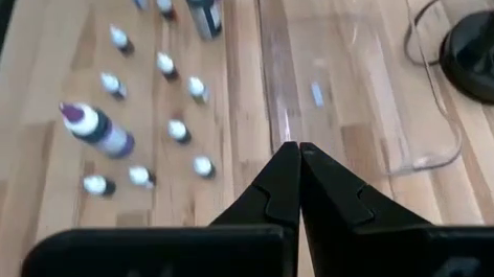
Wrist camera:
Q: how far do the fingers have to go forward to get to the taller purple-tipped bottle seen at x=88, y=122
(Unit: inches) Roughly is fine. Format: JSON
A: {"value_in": 8}
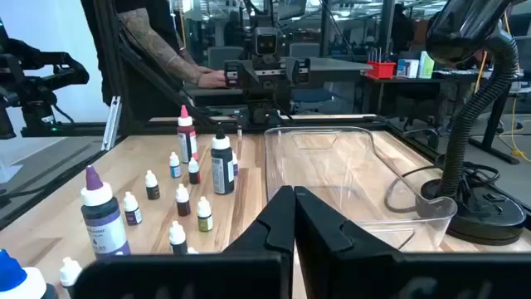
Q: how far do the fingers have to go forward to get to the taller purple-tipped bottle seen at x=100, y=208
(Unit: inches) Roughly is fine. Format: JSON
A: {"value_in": 6}
